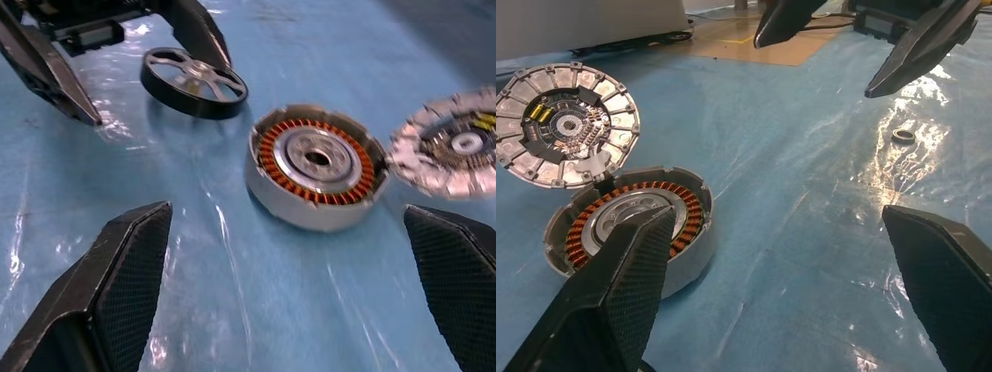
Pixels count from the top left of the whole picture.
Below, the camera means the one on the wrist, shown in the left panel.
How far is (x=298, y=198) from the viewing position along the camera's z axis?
0.204m

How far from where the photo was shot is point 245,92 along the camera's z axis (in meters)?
0.279

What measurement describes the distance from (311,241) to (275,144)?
0.067 meters

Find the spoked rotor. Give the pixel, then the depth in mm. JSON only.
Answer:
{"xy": [194, 81], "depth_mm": 257}

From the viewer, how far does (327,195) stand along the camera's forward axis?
0.211 m

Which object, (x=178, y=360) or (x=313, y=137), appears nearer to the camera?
(x=178, y=360)

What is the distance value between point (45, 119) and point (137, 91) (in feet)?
0.235

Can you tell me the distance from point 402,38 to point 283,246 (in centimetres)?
37.5

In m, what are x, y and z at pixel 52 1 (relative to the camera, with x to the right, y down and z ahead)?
(-0.102, -0.096, 0.177)

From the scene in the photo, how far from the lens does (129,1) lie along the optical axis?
20.0 cm

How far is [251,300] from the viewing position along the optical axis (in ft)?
0.622

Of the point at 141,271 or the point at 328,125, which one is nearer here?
the point at 141,271

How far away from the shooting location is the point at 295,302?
0.193 m

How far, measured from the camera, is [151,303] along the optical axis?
8.5 cm

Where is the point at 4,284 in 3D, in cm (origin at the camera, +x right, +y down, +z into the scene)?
(-12.1, 4.9, 17.2)

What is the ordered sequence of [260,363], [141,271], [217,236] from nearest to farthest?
[141,271]
[260,363]
[217,236]

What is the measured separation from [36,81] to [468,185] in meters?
0.227

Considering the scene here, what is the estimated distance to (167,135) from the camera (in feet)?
0.843
